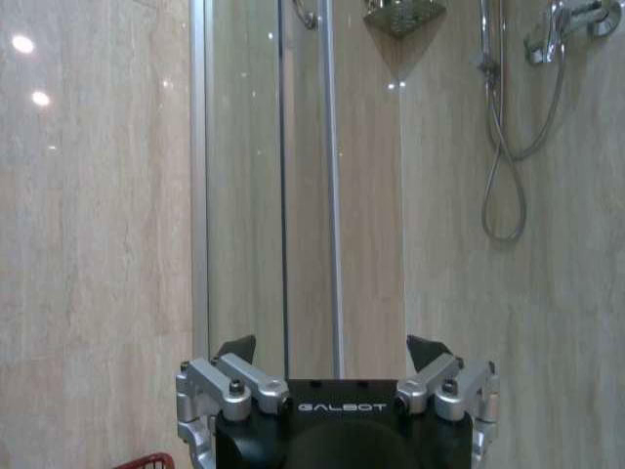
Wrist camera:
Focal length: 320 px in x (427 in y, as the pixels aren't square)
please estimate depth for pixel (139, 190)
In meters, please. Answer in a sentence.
From where the picture was taken, pixel (139, 190) is about 0.760 m away.

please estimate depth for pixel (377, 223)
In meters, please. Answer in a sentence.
From where the picture was taken, pixel (377, 223) is about 1.264 m away.

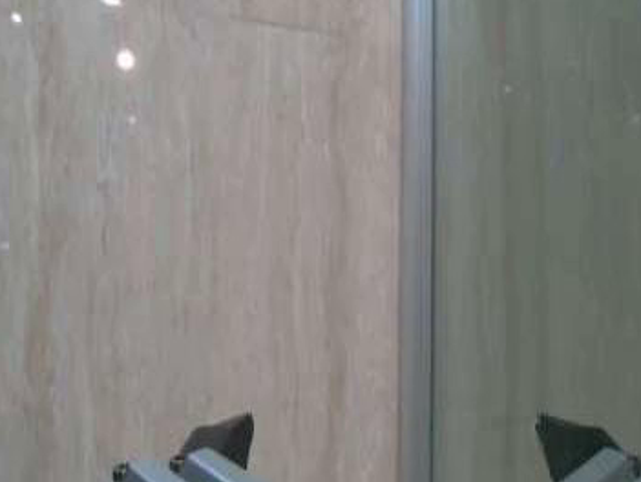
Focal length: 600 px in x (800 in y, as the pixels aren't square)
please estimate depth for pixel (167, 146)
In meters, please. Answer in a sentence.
From where the picture was taken, pixel (167, 146) is about 0.701 m away.

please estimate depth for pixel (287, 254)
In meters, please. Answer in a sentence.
From where the picture was taken, pixel (287, 254) is about 0.733 m away.

